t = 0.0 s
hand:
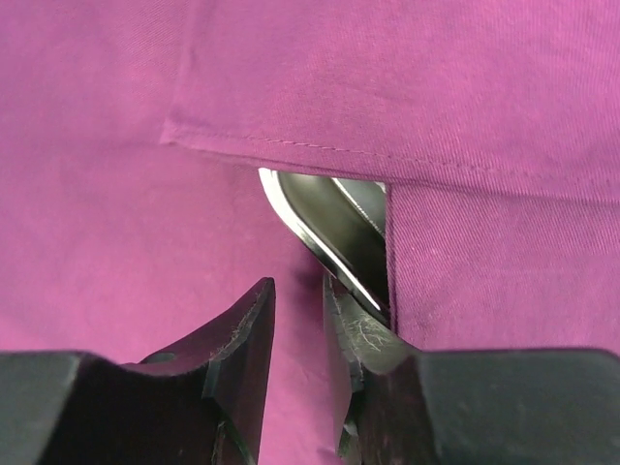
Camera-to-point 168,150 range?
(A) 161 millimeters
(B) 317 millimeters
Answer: (A) 161 millimeters
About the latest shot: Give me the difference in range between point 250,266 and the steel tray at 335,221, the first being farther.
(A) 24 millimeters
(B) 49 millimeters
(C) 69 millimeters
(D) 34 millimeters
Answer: (D) 34 millimeters
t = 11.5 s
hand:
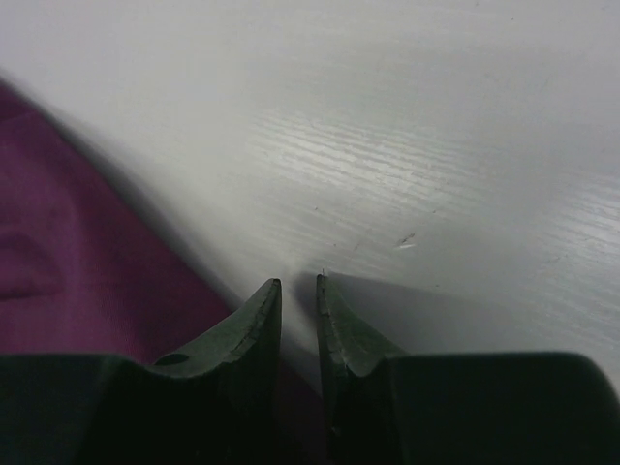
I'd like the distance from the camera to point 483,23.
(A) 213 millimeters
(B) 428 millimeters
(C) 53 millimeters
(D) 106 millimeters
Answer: (D) 106 millimeters
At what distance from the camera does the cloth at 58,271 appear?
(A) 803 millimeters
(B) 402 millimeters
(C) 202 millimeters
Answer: (C) 202 millimeters
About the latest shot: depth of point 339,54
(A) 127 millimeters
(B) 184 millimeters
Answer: (A) 127 millimeters
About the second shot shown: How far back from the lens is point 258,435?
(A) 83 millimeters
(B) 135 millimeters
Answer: (A) 83 millimeters
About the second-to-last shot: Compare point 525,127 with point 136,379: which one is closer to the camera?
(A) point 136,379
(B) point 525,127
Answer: (A) point 136,379
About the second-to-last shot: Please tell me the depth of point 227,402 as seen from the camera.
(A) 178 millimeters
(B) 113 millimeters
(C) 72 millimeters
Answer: (C) 72 millimeters
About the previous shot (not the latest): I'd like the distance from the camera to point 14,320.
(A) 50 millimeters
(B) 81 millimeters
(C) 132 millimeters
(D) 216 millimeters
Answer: (D) 216 millimeters
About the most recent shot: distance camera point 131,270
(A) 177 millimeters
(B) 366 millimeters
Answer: (A) 177 millimeters
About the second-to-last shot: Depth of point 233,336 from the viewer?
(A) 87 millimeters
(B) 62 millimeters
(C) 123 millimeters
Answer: (A) 87 millimeters
